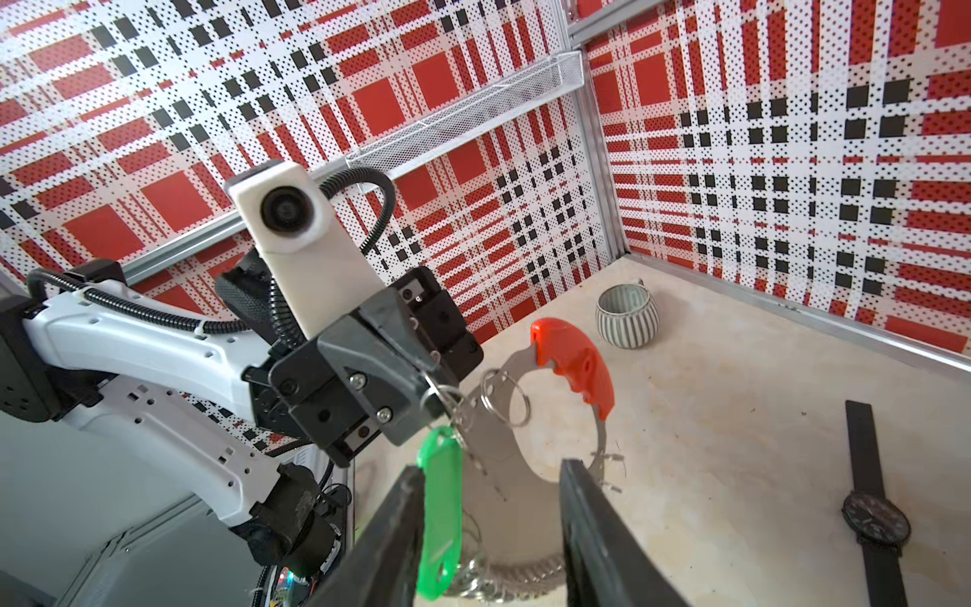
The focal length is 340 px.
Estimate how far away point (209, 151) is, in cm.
54.8
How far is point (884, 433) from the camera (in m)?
0.356
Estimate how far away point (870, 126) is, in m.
0.382
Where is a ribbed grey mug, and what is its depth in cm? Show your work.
Position in the image: (628, 319)
Opposite edges: (618, 284), (635, 347)
Apparent size = sqrt((635 - 618)^2 + (347 - 284)^2) = 65 px
Real size ≈ 10.9 cm
Depth = focal length * real size / apparent size = 340 * 10.9 / 65 = 57.0 cm
